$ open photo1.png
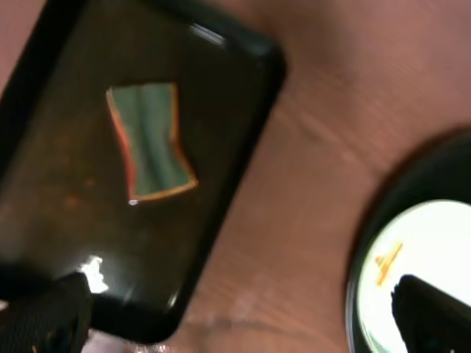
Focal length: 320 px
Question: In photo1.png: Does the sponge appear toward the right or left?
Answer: left

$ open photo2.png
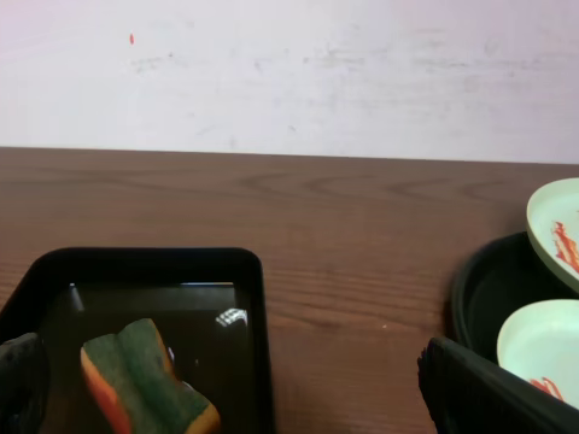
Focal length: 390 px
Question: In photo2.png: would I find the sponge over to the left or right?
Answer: left

